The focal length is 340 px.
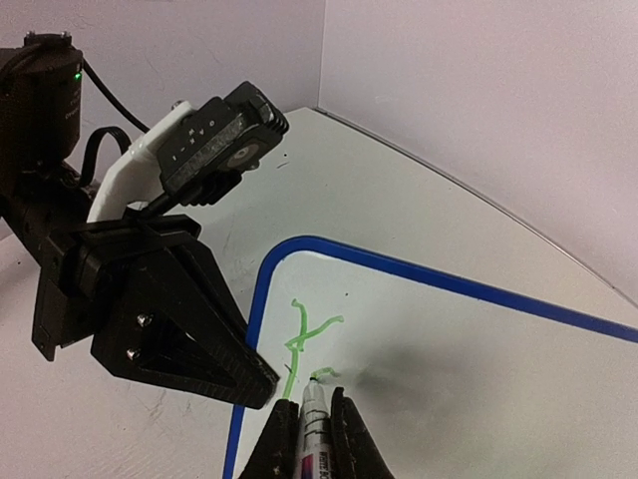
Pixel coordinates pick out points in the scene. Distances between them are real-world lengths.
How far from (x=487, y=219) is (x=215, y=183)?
0.438 metres

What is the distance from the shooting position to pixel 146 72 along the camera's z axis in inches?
17.10

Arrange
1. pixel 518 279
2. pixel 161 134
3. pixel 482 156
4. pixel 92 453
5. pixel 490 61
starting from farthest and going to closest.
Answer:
pixel 482 156 > pixel 490 61 > pixel 518 279 > pixel 92 453 > pixel 161 134

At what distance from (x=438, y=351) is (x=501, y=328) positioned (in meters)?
0.026

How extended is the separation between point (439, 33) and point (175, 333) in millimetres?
546

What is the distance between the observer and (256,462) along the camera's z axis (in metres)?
0.060

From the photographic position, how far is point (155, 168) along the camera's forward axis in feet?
0.441

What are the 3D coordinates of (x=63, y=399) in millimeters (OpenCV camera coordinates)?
(-228, 147, 234)

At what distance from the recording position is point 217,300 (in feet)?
0.489

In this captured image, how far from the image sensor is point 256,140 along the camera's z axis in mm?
133

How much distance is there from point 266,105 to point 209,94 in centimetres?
48.5

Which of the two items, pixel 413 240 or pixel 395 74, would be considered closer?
pixel 413 240

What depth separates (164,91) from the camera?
0.474 metres

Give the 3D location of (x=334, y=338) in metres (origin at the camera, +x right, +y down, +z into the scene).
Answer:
(0.009, 0.040, 0.133)

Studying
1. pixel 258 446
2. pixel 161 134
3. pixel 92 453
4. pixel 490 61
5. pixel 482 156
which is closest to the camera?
pixel 258 446

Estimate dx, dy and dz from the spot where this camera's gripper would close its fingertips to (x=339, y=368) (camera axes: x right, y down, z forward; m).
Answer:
(0.009, 0.002, 0.040)

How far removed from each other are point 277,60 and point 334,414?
64.1 centimetres

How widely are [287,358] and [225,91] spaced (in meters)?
0.537

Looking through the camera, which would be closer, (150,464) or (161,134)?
(161,134)

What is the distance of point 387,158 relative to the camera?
0.559 metres

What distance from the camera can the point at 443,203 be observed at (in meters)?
0.480

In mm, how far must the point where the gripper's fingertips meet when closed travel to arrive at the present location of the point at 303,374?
45

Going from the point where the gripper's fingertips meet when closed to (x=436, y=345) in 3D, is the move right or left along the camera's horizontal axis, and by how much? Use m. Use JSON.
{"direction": "right", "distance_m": 0.045}

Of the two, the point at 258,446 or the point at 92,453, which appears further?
the point at 92,453

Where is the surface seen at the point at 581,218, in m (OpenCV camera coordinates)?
(0.404, -0.032, 0.404)

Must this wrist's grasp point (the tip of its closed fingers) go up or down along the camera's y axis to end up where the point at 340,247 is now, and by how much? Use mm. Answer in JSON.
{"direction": "up", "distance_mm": 48}

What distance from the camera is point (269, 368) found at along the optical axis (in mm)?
139
